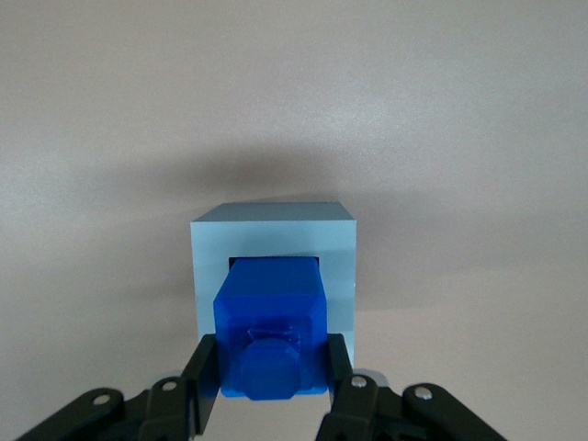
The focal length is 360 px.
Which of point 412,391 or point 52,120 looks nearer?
point 412,391

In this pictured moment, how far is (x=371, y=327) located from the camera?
0.948ft

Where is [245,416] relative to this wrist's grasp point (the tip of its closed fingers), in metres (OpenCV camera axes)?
(-0.036, 0.116, 0.150)

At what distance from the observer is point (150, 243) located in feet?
0.909

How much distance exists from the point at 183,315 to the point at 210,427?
0.107m

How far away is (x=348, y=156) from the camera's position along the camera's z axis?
26.3cm

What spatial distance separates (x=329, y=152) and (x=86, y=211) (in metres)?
0.192

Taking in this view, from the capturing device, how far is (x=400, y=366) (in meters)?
0.295

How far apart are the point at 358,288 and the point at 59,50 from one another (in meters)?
0.283

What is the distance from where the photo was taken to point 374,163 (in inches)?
10.40

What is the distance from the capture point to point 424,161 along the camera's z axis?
264 mm

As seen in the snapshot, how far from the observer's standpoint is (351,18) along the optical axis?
0.246m

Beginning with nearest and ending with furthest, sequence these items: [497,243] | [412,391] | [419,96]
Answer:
[412,391] < [419,96] < [497,243]

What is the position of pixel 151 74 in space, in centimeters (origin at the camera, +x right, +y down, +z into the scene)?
(-10.6, -10.5, 25.3)

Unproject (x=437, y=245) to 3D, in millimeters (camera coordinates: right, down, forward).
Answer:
(109, 19, 276)

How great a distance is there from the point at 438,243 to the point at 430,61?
5.32 inches

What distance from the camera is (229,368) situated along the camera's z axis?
13.5 cm

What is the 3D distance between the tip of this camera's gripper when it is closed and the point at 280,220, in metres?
0.068

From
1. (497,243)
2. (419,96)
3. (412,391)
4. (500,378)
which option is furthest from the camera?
(500,378)

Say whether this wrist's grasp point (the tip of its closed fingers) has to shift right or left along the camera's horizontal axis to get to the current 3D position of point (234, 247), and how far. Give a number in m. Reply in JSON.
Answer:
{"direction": "left", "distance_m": 0.026}

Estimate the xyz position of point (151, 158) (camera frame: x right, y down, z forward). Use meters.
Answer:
(-0.110, -0.047, 0.265)

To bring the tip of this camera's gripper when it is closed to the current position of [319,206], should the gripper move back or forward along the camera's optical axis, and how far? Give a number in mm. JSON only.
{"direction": "forward", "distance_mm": 91}

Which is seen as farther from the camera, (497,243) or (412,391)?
(497,243)

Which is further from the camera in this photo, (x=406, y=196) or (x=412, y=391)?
(x=406, y=196)

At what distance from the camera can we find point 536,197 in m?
0.268

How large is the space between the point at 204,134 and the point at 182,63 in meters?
0.051

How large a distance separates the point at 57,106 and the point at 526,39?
34.1cm
